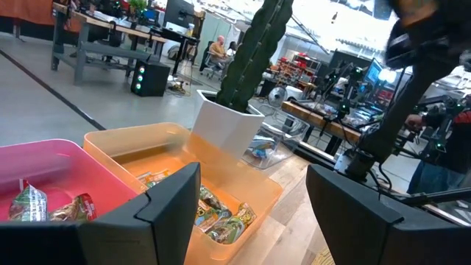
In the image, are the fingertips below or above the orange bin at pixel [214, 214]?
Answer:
above
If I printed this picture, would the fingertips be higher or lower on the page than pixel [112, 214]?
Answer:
higher
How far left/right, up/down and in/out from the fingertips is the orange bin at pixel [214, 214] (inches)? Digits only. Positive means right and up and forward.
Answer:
(-1.7, -6.6, 7.2)
